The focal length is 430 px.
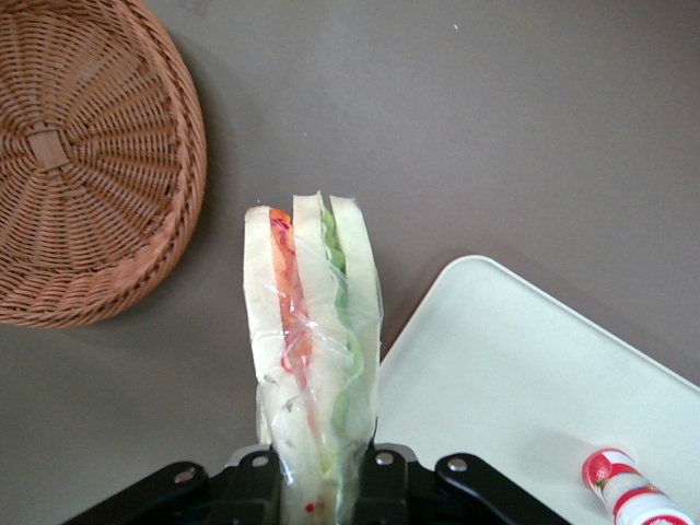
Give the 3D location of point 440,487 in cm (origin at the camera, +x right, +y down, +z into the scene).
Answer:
(2.2, 5.4, 10.5)

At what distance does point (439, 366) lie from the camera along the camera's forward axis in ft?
1.320

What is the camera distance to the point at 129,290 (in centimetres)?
34.1

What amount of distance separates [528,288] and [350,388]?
307 mm

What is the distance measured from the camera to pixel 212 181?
1.236 feet

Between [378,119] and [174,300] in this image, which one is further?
[174,300]

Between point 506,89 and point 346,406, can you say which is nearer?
point 346,406

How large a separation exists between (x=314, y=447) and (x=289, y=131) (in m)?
0.306

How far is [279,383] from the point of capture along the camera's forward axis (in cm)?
12.6

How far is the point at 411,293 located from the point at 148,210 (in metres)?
0.247

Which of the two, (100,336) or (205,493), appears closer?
(205,493)

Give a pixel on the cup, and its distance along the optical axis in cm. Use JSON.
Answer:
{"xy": [630, 492], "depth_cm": 35.8}

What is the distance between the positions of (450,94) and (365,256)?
0.849 feet

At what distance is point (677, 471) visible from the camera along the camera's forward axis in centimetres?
41.6

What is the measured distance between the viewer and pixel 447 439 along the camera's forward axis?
41.7 centimetres

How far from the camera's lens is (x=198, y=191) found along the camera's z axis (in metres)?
0.324

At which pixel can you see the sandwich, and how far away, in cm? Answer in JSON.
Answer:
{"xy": [311, 351], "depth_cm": 12.8}

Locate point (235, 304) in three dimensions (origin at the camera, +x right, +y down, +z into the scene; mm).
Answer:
(-111, 34, 398)

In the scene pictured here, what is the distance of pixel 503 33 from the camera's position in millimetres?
348

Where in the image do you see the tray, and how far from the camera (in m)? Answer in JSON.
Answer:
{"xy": [526, 384], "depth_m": 0.403}
